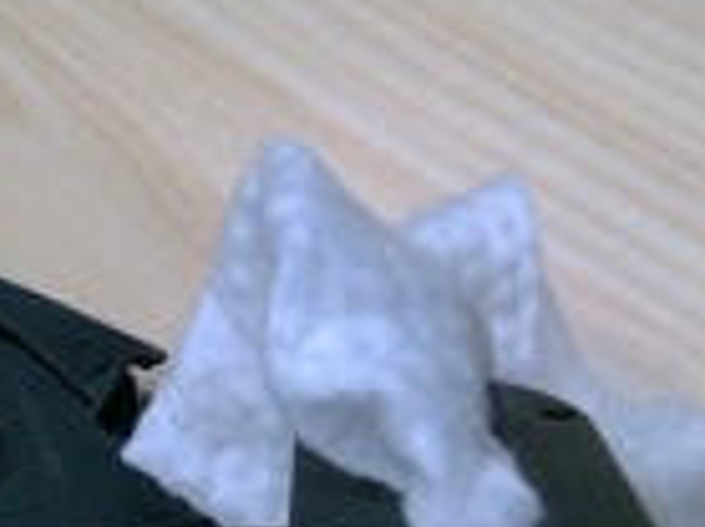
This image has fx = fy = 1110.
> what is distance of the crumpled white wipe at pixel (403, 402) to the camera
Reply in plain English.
I'd say 8.5 cm.
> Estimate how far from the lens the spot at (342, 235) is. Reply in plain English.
9.1 cm.
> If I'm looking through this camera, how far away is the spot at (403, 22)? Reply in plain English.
19.4 cm, roughly.
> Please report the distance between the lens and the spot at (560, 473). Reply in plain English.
Around 8.5 cm.
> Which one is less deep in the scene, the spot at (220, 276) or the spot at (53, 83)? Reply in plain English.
The spot at (220, 276), I think.
